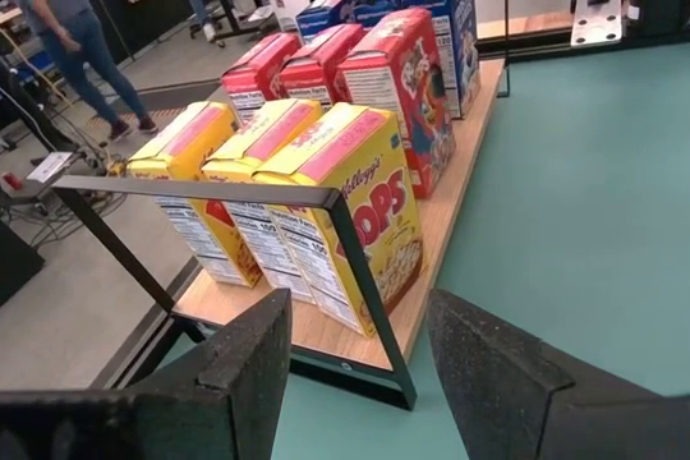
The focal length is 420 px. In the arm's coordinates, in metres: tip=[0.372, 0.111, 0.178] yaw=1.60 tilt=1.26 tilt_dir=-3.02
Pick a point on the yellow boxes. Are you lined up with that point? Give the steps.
Yellow boxes: at (309, 245)
Where the gripper would land if lowered straight down: below the image
Gap right in the image: about -0.033 m
Gap up in the image: about 0.092 m
Image right, in the arm's axes = (cos(yaw), sin(yaw)) = (cos(1.60), sin(1.60)) = (-0.029, 1.000)
Image up, in the arm's axes = (-sin(yaw), cos(yaw)) = (-1.000, -0.029)
Move = gap right * image right + gap up * image up = -0.033 * (-0.029, 1.000) + 0.092 * (-1.000, -0.029) = (-0.091, -0.036) m
New position = tip + move = (0.372, 0.111) + (-0.091, -0.036) = (0.281, 0.075) m
Length of the move = sqrt((-0.091)^2 + (-0.036)^2) = 0.098 m
Lined up (within 0.02 m)? 0.098 >= 0.02, so no
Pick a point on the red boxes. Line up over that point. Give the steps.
Red boxes: at (403, 88)
Where the gripper would land if lowered straight down: below the image
Gap right in the image: about 0.038 m
Gap up in the image: about 0.208 m
Image right, in the arm's axes = (cos(yaw), sin(yaw)) = (cos(1.60), sin(1.60)) = (-0.029, 1.000)
Image up, in the arm's axes = (-sin(yaw), cos(yaw)) = (-1.000, -0.029)
Move = gap right * image right + gap up * image up = 0.038 * (-0.029, 1.000) + 0.208 * (-1.000, -0.029) = (-0.209, 0.032) m
New position = tip + move = (0.372, 0.111) + (-0.209, 0.032) = (0.163, 0.143) m
Length of the move = sqrt((-0.209)^2 + 0.032^2) = 0.211 m
Lined up before moving (within 0.02 m)? 0.211 >= 0.02, so no
